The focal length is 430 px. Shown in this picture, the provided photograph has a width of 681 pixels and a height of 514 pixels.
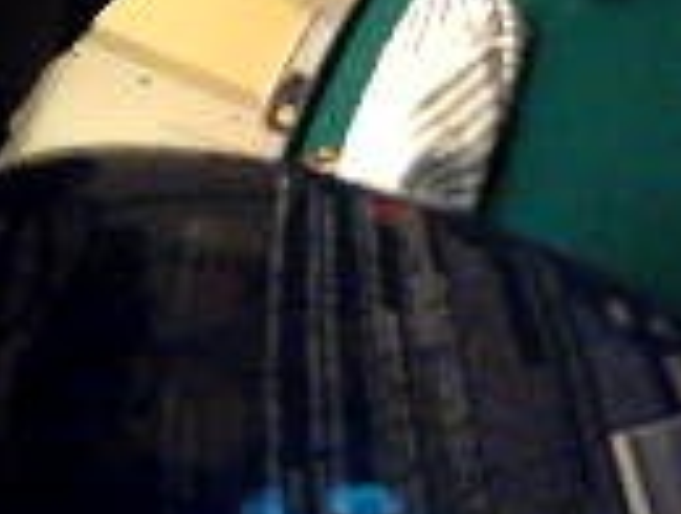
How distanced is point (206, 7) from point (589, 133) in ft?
10.69

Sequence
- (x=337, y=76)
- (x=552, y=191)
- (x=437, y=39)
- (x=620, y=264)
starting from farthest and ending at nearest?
(x=337, y=76) → (x=437, y=39) → (x=552, y=191) → (x=620, y=264)

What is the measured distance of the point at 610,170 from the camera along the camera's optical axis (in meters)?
0.15

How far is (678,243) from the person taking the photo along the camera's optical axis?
4.42 inches

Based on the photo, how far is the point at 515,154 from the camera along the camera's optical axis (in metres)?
0.22

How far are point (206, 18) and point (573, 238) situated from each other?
328.2cm

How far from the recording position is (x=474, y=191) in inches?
8.86

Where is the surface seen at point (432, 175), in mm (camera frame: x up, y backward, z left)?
(41, -213, -45)

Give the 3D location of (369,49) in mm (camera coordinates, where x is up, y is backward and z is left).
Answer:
(409, -818, -29)

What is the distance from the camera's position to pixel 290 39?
9.463ft

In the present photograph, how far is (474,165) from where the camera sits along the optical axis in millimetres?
217

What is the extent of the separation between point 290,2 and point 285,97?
2.161 feet

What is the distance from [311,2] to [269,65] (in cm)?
52.0

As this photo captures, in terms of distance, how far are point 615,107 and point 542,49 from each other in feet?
0.32

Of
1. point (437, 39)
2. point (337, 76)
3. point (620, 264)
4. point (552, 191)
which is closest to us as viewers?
point (620, 264)

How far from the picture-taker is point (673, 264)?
11.3 cm

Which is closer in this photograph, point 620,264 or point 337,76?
point 620,264

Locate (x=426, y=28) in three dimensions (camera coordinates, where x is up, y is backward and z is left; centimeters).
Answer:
(14.9, -25.7, -4.5)

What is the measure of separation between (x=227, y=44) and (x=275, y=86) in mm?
479

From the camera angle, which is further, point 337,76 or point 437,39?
point 337,76

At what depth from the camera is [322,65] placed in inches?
47.03

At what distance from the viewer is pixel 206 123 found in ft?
10.28
